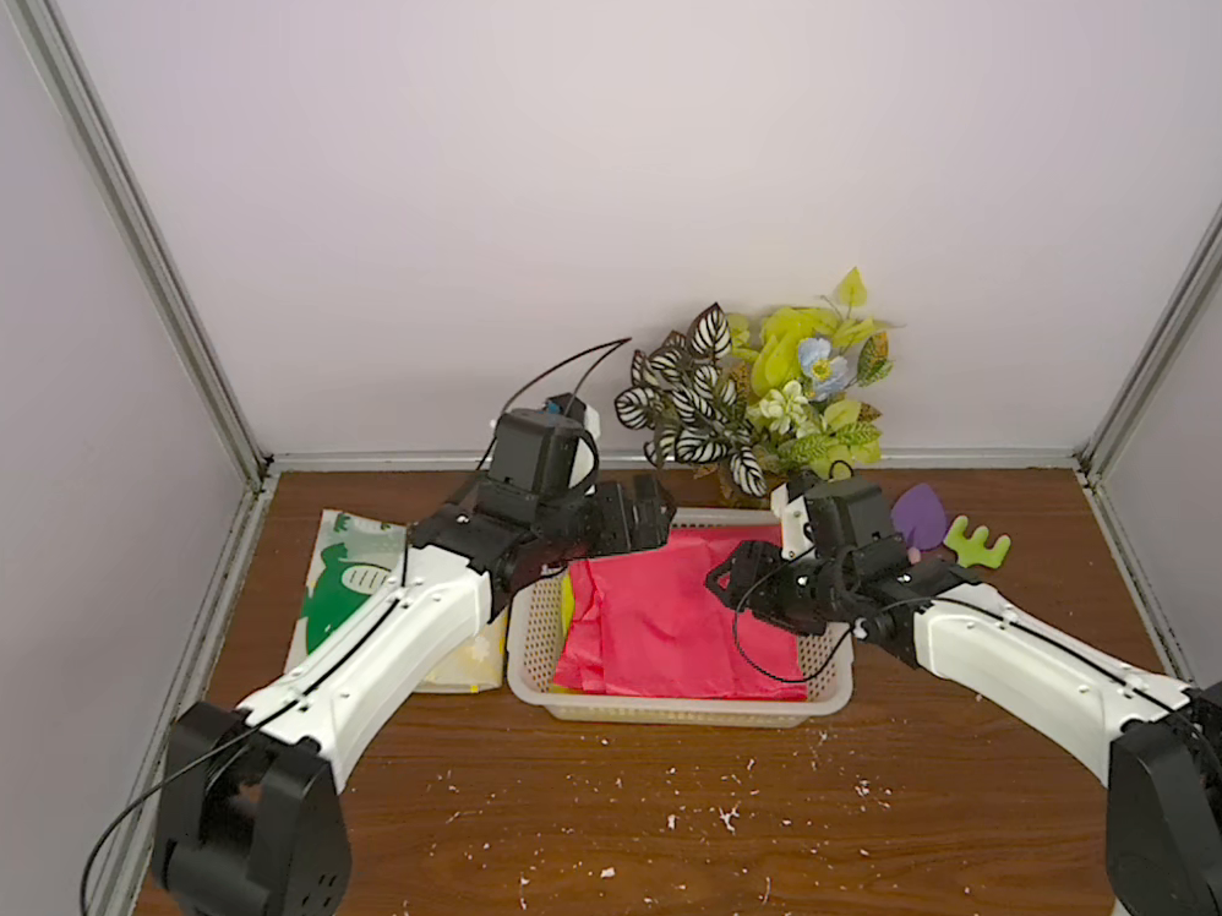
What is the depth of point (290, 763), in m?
0.464
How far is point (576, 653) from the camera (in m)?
0.944
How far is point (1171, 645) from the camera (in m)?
1.098
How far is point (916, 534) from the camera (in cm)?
115.0
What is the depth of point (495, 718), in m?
0.988
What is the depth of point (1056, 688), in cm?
54.6
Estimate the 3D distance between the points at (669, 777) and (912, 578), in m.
0.386
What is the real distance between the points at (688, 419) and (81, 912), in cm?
67.4
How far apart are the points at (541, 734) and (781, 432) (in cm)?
41.8
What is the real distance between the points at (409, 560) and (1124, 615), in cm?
90.2
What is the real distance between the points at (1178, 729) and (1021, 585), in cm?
62.0
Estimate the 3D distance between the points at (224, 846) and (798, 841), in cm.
58.2
